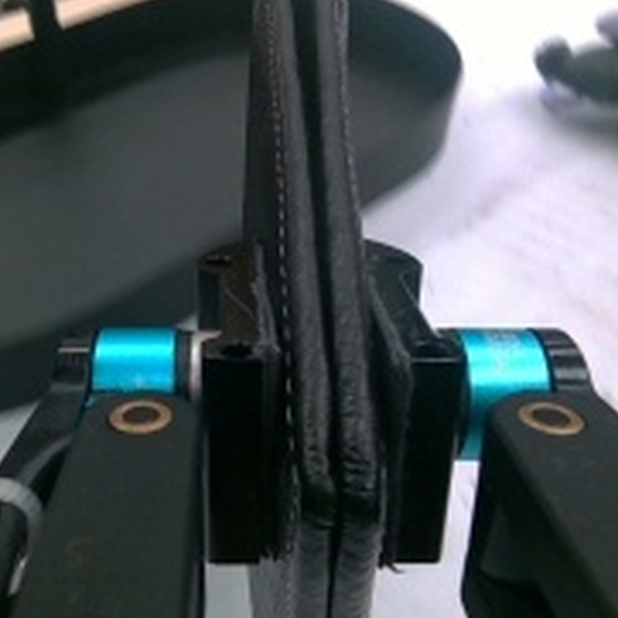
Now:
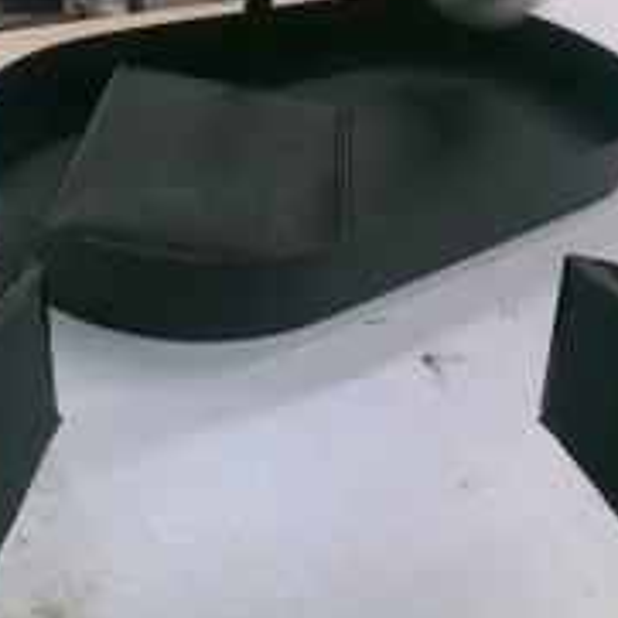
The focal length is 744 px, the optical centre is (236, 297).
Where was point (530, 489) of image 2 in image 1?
hidden
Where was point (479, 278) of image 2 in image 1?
hidden
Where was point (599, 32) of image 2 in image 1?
out of view
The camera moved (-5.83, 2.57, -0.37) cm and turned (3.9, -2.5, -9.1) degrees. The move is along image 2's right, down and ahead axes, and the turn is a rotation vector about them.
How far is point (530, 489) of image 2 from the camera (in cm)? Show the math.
Match in image 1: hidden, so can't triangulate
Depth by eye ~ 18.8 cm
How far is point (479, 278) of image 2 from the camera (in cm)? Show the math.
Match in image 1: hidden, so can't triangulate
Depth by eye ~ 25.3 cm
